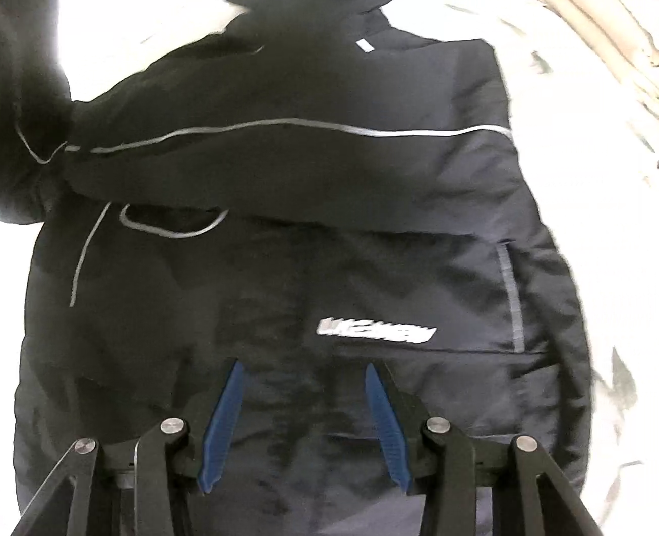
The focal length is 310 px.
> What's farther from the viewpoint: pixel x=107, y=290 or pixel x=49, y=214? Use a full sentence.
Of pixel x=107, y=290 and pixel x=49, y=214, the one with the larger depth is pixel x=49, y=214.
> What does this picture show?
A black jacket with pale piping and a white logo lies on a light patterned surface, with a gripper's two blue-padded fingers in front of it.
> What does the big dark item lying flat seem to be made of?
It seems to be made of woven synthetic fabric.
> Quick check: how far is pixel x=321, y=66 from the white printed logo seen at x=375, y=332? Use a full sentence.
Measured in 3D, the distance from pixel x=321, y=66 to the white printed logo seen at x=375, y=332 is 27.5 centimetres.
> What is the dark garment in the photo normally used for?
It is worn on the upper body to keep a person warm and protected from the weather.
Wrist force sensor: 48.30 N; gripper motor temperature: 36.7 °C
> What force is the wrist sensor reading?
The wrist force sensor reads 48.30 N.
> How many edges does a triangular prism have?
A triangular prism has nine edges.
